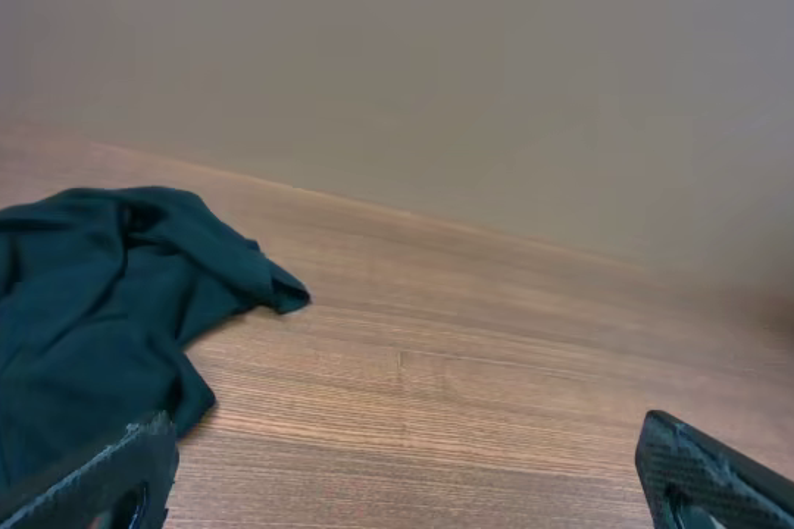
Estimate the distance from the camera to the black garment located at (91, 276). I need it in inches. Digits only.

12.8

From the wrist camera, does the black garment located at (91, 276) show up left or right of the gripper?

left

